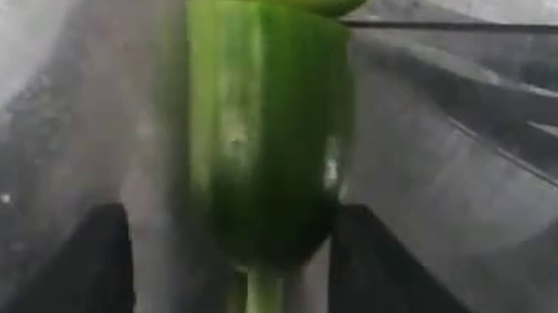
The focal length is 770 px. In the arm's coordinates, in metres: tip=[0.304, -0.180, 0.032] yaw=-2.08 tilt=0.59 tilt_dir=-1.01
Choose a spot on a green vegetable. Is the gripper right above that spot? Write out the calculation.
Green vegetable: pixel (268, 129)
Where the gripper would land: (230, 261)
Gap right in the image ≈ 0.000 m
Gap up in the image ≈ 0.019 m
Image right, in the arm's axes = (cos(yaw), sin(yaw)) = (cos(-2.08), sin(-2.08)) = (-0.487, -0.873)
Image up, in the arm's axes = (-sin(yaw), cos(yaw)) = (0.873, -0.487)
Move = gap right * image right + gap up * image up = 0.000 * (-0.487, -0.873) + 0.019 * (0.873, -0.487) = (0.017, -0.009) m
New position = tip + move = (0.304, -0.180) + (0.017, -0.009) = (0.321, -0.189) m
Length of the move = sqrt(0.017^2 + (-0.009)^2) = 0.019 m
Lined up (within 0.02 m)? 0.019 < 0.02, so yes
